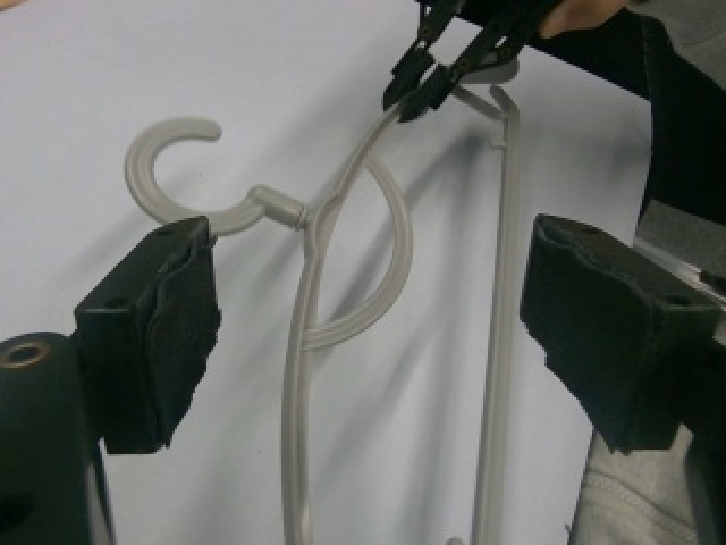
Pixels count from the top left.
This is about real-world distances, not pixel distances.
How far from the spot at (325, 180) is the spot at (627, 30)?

0.360 meters.

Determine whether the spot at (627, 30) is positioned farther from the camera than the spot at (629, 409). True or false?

True.

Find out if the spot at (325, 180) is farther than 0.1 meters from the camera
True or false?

True.

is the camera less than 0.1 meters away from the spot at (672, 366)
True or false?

True.

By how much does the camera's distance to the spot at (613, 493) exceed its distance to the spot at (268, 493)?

0.068 meters.

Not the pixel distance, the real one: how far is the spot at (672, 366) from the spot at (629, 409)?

0.010 meters.

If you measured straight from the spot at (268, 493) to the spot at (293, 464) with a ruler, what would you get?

0.016 meters.

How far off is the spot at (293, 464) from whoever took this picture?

0.219 meters.

